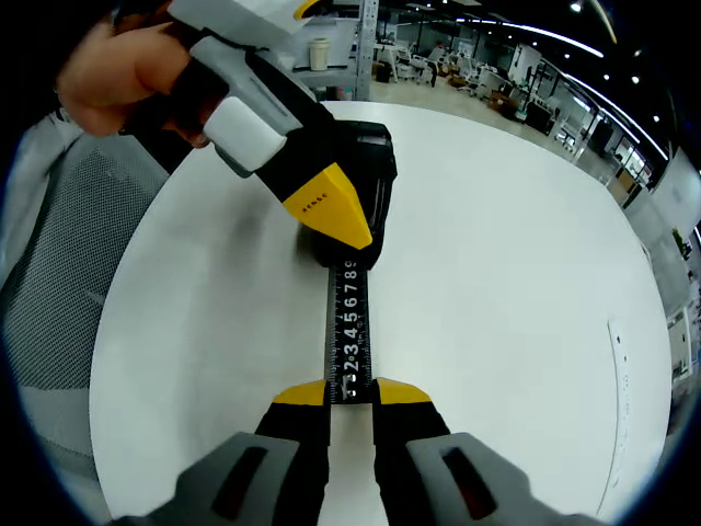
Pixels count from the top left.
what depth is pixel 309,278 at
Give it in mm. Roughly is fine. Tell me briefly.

Roughly 162 mm.

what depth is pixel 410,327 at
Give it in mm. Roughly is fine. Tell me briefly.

Roughly 149 mm.

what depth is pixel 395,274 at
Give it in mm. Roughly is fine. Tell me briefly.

Roughly 169 mm.

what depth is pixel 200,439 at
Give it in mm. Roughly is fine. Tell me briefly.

Roughly 95 mm.

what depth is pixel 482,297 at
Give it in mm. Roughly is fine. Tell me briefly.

Roughly 163 mm.

